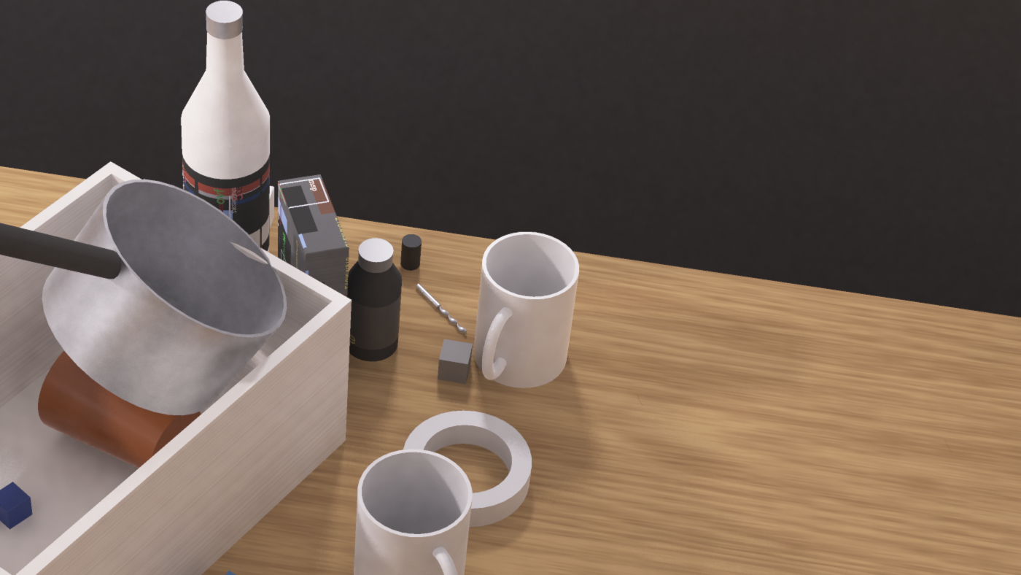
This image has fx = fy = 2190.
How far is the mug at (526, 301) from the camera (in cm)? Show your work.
Actual span: about 13.7 cm
Opposite edges: (518, 387), (534, 232)
Span in pixels = sqrt((534 - 518)^2 + (387 - 232)^2) = 156 px
Distance from the camera = focal length * actual span / span in pixels = 2190 * 13.7 / 156 = 192.3 cm
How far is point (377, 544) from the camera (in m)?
1.687
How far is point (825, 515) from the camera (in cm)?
186.5
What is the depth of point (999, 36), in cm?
214.3
